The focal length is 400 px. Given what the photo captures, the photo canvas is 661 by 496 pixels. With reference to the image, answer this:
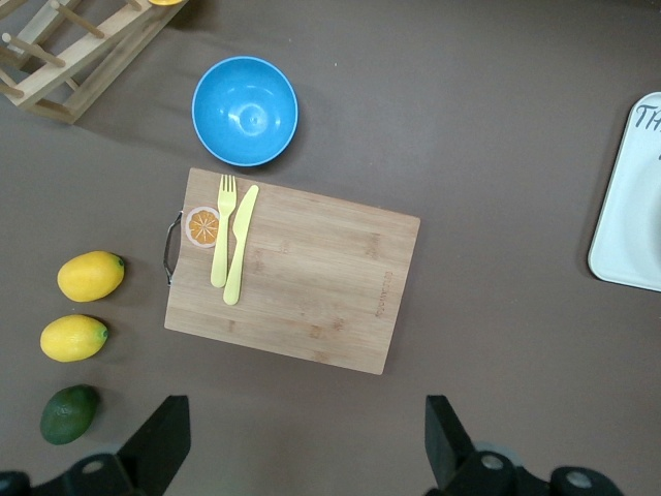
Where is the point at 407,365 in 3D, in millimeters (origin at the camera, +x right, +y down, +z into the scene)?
(110, 169, 599)

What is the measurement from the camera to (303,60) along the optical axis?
0.542 m

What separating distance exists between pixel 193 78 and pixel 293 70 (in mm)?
138

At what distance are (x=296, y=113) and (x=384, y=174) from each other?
148 millimetres

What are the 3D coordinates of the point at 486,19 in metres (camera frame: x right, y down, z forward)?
(0.206, -0.314, 0.534)

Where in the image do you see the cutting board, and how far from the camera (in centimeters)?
(310,279), 57.0 centimeters

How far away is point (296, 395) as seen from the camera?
60.7 centimetres

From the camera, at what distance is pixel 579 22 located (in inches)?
21.01

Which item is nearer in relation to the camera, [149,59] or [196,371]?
[149,59]

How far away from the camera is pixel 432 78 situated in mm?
544

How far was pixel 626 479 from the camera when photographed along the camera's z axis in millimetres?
620

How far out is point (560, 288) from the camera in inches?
22.92

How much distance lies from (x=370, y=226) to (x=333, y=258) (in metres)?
0.069

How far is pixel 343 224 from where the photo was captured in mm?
559

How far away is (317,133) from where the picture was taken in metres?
0.555

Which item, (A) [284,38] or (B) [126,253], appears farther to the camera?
(B) [126,253]

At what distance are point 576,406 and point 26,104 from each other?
851mm
